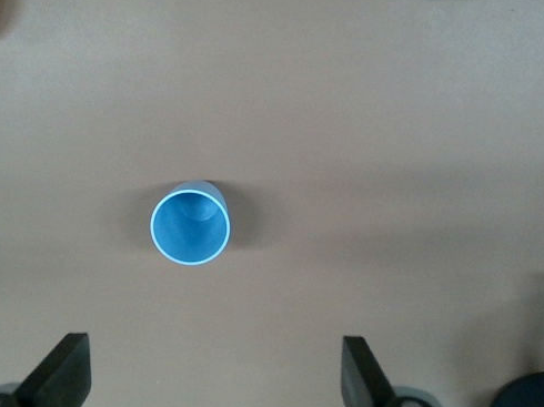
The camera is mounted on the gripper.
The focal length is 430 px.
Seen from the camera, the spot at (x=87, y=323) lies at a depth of 0.56 meters.
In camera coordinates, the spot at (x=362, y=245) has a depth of 0.55 meters.
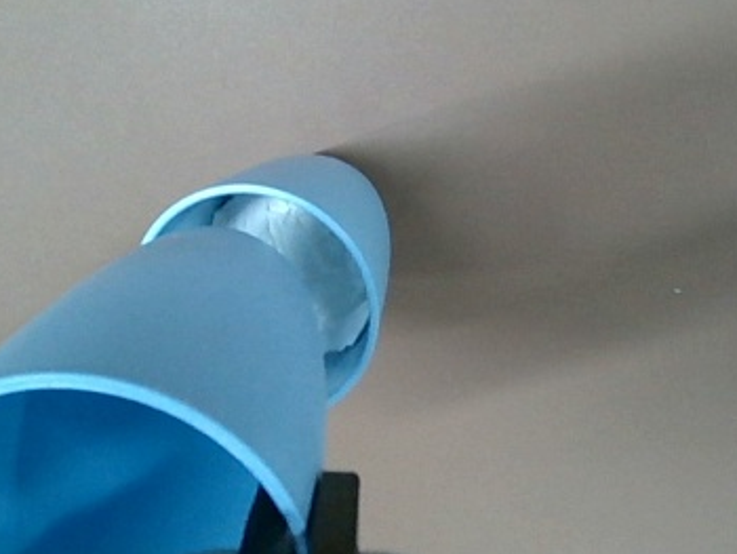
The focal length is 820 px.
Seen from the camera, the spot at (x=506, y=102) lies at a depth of 0.32 meters.
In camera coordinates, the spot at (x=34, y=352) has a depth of 0.14 meters.
